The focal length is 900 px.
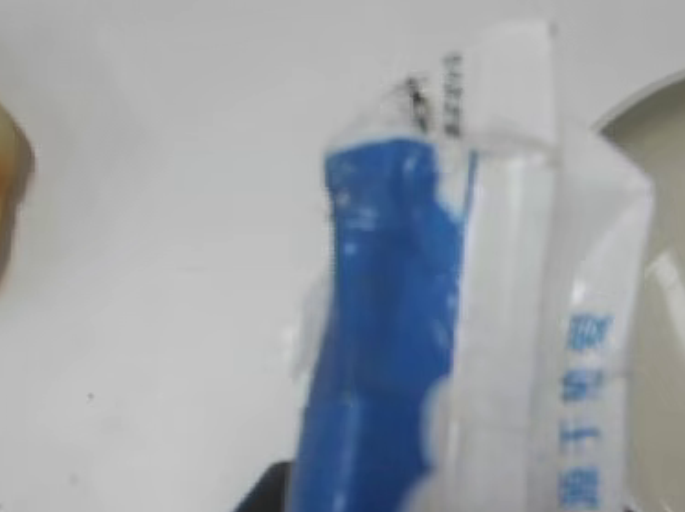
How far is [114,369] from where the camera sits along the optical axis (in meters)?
0.269

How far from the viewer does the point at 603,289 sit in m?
0.093

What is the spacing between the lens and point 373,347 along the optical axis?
3.35 inches

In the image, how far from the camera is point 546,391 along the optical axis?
89 mm

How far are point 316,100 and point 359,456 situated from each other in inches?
8.87

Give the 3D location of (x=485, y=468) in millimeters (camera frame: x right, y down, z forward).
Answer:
(13, 20, 82)

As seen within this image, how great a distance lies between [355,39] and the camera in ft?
0.992

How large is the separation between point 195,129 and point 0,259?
7.0 cm

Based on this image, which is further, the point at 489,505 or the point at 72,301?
the point at 72,301

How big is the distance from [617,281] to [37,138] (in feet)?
0.761

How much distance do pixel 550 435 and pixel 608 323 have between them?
1.4cm

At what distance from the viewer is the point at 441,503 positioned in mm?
81

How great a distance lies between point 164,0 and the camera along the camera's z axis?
304 mm

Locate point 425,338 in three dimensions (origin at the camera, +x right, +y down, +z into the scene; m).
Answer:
(0.008, 0.008, 0.086)

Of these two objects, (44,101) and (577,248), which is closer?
(577,248)

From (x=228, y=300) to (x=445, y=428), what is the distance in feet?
0.653

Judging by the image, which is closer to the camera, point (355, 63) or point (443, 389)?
point (443, 389)

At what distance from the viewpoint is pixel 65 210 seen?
0.281m

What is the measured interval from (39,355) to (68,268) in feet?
0.088

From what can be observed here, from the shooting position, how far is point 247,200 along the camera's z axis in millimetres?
286

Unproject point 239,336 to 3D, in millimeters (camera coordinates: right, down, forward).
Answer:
(-31, 24, 274)
